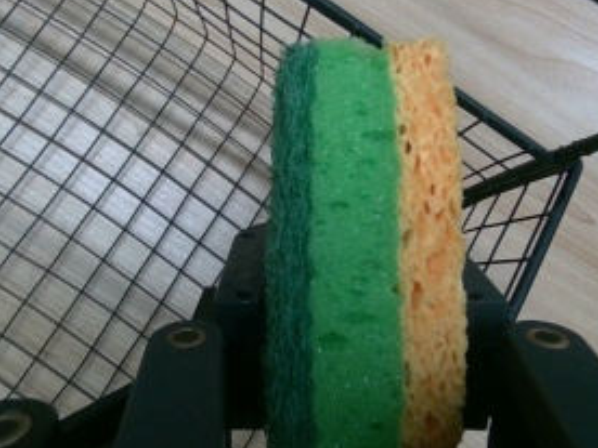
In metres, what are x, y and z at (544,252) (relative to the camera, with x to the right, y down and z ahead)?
(0.056, 0.006, 0.107)

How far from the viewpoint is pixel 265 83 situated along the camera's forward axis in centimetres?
18.6

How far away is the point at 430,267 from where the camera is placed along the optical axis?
0.06 metres

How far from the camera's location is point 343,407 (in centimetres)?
6.0

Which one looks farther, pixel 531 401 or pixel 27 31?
pixel 27 31

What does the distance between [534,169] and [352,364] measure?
0.288ft

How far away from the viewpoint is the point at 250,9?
0.629 feet

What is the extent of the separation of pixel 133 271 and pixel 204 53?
8.9 centimetres

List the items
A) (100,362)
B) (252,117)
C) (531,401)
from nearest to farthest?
1. (531,401)
2. (100,362)
3. (252,117)

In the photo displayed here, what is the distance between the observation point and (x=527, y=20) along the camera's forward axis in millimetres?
211

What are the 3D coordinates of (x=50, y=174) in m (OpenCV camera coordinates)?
(-0.089, -0.018, 0.169)

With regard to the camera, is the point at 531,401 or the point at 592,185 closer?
the point at 531,401

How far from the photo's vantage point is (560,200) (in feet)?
0.36

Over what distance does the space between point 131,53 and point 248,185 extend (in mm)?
68

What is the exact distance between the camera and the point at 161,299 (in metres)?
0.17

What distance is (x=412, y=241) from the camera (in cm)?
6.3

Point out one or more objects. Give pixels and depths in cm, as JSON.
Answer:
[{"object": "scrubbing sponge", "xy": [367, 265], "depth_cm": 6.2}]
